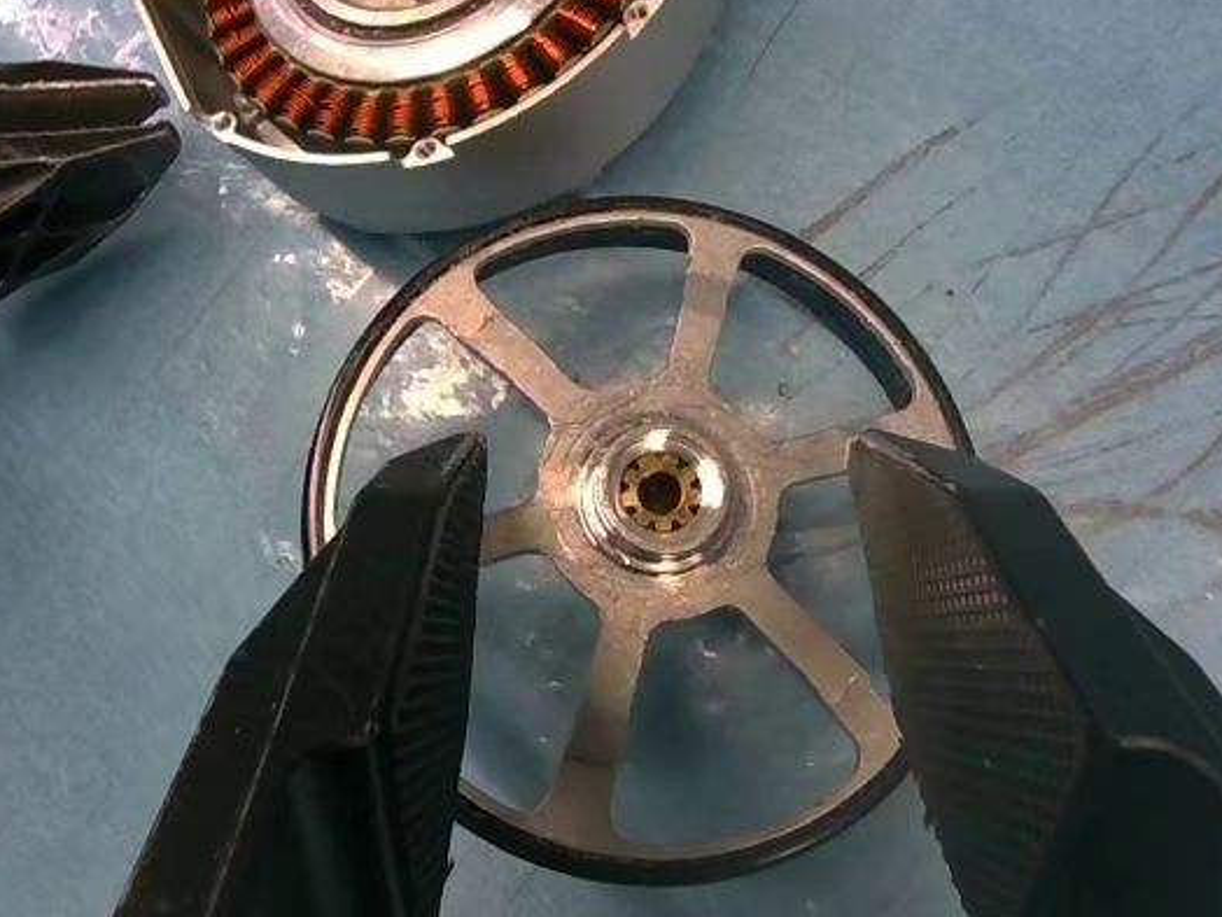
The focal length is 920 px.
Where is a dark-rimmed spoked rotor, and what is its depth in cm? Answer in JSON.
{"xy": [651, 509], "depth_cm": 12.5}
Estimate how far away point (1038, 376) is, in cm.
13.2
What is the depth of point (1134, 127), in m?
0.138
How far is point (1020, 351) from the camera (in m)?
0.133
